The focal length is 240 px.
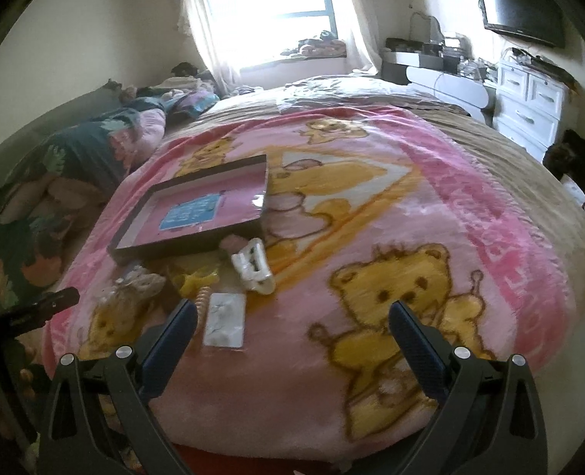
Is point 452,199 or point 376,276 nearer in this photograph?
point 376,276

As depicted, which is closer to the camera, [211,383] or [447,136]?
[211,383]

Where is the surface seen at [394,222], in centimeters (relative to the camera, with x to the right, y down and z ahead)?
(14.5, -2.2, 31.1)

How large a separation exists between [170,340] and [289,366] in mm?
144

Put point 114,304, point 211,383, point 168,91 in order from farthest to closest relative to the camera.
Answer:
point 168,91, point 114,304, point 211,383

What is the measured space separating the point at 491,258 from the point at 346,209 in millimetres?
229

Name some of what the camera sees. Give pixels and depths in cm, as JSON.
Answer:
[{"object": "shallow box", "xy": [195, 211], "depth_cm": 41.4}, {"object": "small white packet", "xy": [224, 324], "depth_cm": 22.2}, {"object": "pink bear-print blanket", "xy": [372, 223], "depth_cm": 31.7}]

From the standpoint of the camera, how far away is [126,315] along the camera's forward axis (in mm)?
222

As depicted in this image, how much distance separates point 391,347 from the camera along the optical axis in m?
0.191

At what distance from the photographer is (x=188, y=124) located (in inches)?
45.47

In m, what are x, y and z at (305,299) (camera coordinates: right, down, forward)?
(0.014, 0.066, 0.245)

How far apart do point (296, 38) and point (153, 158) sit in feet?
8.956

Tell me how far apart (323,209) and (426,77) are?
2102 millimetres

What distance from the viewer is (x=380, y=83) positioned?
1207mm

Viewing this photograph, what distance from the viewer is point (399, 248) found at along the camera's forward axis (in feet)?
0.892

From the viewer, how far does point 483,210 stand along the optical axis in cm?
29.6

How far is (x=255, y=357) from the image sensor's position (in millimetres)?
204

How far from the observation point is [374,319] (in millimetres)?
214
